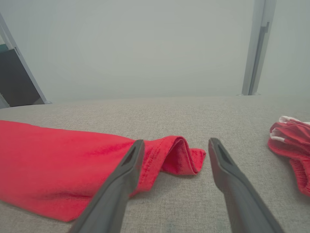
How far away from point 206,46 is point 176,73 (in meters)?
0.149

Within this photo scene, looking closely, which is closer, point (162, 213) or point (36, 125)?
point (162, 213)

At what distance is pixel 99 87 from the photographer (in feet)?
2.551

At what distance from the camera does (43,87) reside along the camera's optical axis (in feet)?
2.786

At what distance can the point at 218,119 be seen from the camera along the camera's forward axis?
286mm

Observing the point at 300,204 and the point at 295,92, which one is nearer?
the point at 300,204

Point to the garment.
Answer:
(48, 155)

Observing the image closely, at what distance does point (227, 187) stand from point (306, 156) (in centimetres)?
14.5

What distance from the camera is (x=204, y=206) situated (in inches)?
6.03

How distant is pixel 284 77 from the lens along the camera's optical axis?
0.596 meters

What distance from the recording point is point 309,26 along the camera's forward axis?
494 mm

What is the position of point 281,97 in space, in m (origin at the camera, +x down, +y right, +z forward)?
(-0.047, 0.304, 0.351)

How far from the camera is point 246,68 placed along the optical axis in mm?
615

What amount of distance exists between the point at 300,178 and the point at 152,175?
0.505 ft

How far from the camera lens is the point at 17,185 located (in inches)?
7.79

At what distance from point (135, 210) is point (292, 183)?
179 mm

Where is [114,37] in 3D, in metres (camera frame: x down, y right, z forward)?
(-0.299, -0.151, 0.648)
